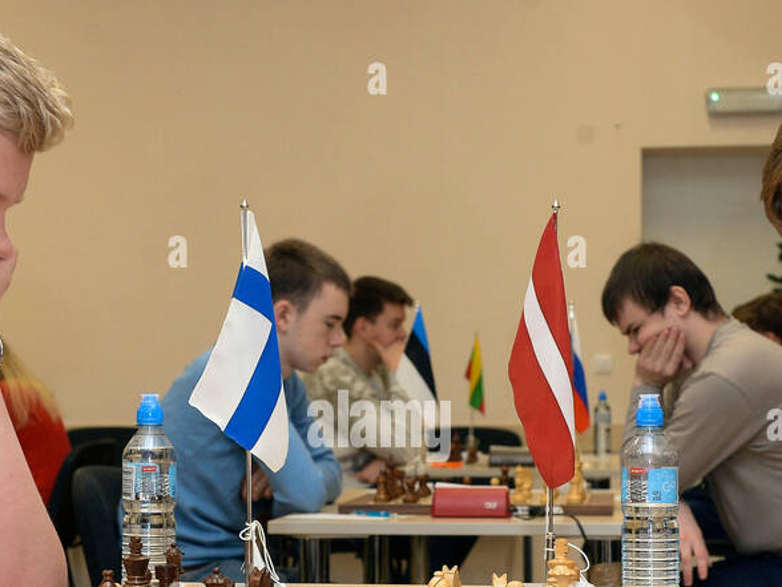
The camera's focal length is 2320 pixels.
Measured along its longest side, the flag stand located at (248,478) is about 1.4 feet.
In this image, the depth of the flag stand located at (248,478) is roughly 8.2 feet.
